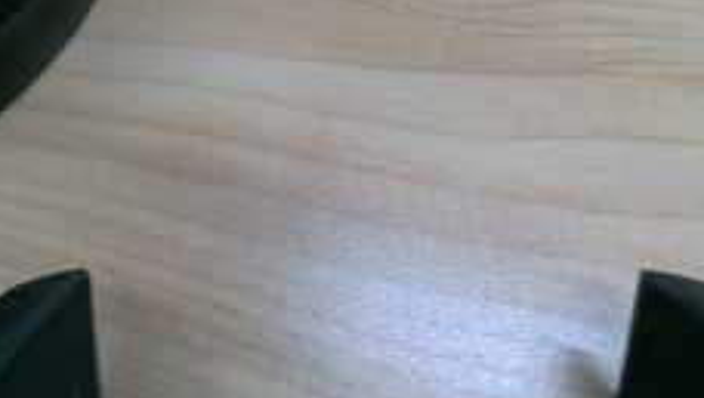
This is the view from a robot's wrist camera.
Question: Measure how far point (384, 84) and point (20, 97) are from each other. Give it in mm.
Answer: approx. 73 mm

Question: If I drew a straight line from point (214, 94) to point (180, 396), how long would it be? Give it in mm.
Answer: approx. 61 mm

Question: How far would I have to move to get from point (50, 29) to point (680, 310) in a straight line? Give it in mm.
Answer: approx. 119 mm

Question: Is point (214, 94) or point (186, 356) the nearer one?
Answer: point (186, 356)

Question: Camera distance of point (384, 84)? Give it in mm.
Answer: approx. 136 mm

Question: Could you check which is nearer to the camera, point (20, 97) or point (180, 396)?
Answer: point (180, 396)

Question: Tell me whether point (680, 310) is closer to the camera than point (50, 29).
Answer: yes

